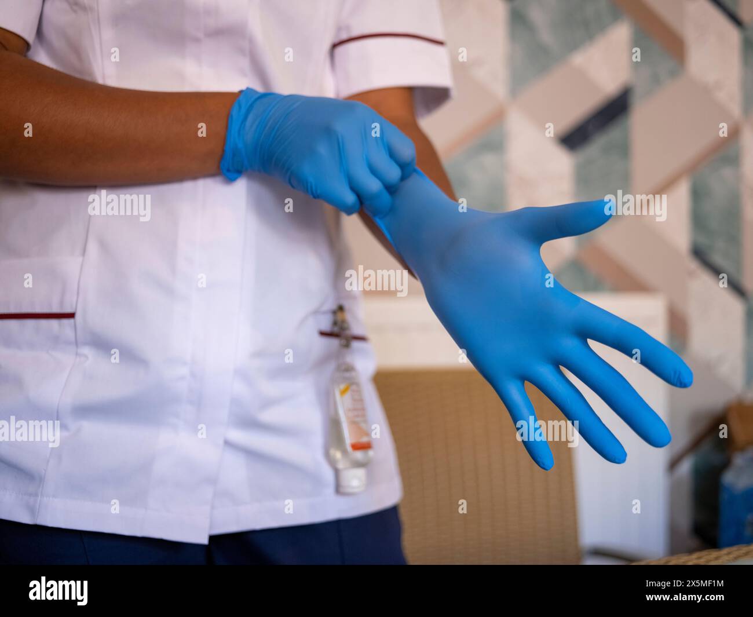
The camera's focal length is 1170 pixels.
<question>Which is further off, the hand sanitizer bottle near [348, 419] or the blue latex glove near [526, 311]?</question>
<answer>The hand sanitizer bottle</answer>
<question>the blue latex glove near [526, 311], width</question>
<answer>Approximately 12.3 centimeters</answer>
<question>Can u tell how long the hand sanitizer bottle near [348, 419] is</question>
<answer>Approximately 13.1 centimeters</answer>
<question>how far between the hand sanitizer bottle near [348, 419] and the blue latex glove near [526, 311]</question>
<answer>Approximately 17.1 centimeters</answer>
